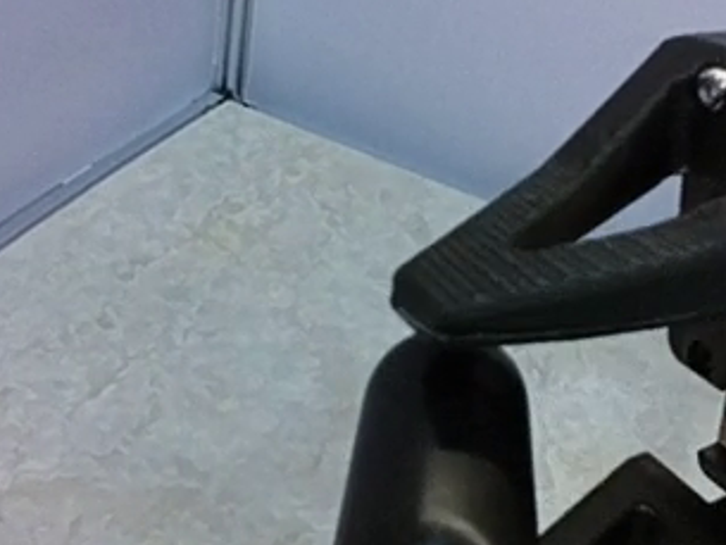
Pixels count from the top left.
Check whether the distance from the camera to the surface at x=474, y=496 exceeds 5 centimetres.

yes

Camera distance of the surface at x=241, y=539?

53 centimetres

How far off is the surface at x=67, y=191 from whoever took this picture?

79 centimetres

Looking at this photo, what's the depth of the surface at x=384, y=196?

87 centimetres

What distance separates the surface at x=541, y=132 from the camera?

88 centimetres

For this photo, is the surface at x=313, y=203 or the surface at x=108, y=289 closer to the camera?

the surface at x=108, y=289

